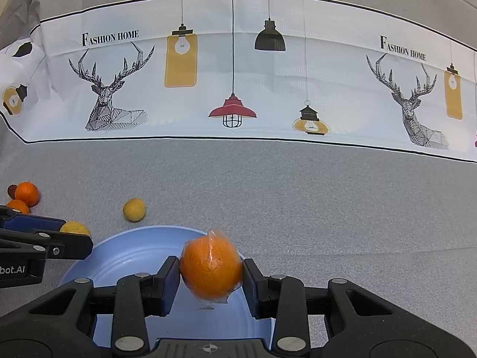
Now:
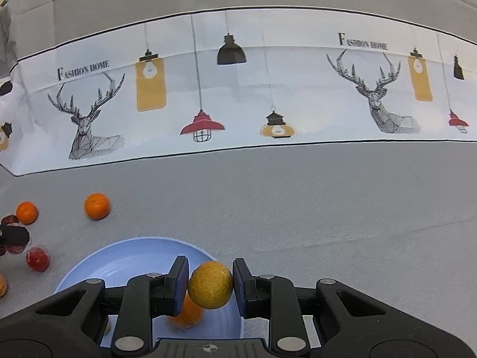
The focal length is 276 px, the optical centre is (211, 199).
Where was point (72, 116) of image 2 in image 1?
[93, 84]
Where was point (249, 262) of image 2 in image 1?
[278, 264]
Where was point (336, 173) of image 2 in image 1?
[368, 179]
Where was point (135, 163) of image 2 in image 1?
[157, 141]
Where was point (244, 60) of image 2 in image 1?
[283, 48]
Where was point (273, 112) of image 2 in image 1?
[307, 106]
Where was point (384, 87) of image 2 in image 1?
[419, 98]
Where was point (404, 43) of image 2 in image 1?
[442, 57]
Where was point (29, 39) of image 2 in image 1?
[54, 1]
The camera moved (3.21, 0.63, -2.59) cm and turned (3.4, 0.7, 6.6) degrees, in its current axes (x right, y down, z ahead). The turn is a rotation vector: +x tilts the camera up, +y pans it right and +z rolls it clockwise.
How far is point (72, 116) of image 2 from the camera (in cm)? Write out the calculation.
Same point in image 1: (93, 84)
Lens distortion: too large to triangulate
Estimated depth ≈ 54.5 cm
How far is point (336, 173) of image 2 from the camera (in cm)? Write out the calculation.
Same point in image 1: (368, 179)
Lens distortion: too large to triangulate
Estimated depth ≈ 38.5 cm
